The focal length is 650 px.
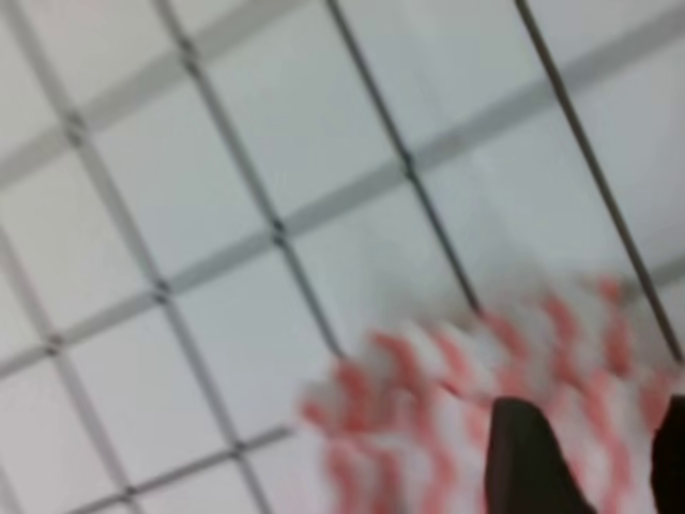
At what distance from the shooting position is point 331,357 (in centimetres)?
20.0

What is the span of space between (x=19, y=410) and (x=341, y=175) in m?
0.14

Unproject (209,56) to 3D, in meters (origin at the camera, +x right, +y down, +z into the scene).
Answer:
(-0.036, -0.066, 0.196)

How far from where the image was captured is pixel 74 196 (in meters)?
0.21

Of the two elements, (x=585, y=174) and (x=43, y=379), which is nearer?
(x=585, y=174)

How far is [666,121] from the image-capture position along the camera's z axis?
167 millimetres

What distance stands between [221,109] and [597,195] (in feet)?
0.36

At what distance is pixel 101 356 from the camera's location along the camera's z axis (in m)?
0.22

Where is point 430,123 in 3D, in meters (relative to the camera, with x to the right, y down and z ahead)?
(0.028, -0.043, 0.183)

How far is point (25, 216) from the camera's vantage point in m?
0.22

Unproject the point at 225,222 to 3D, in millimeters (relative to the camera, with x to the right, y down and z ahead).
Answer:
(-33, -17, 203)

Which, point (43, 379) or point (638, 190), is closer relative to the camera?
point (638, 190)

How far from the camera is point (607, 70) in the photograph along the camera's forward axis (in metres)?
0.17

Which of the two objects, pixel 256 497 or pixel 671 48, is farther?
pixel 256 497

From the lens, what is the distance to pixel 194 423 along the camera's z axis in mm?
213

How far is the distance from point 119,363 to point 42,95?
3.57 inches

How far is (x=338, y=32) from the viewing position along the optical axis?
0.19 m

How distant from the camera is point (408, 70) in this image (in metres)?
0.18

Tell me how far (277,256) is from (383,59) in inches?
2.56

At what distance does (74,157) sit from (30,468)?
11.1 centimetres

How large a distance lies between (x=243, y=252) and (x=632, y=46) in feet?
0.40
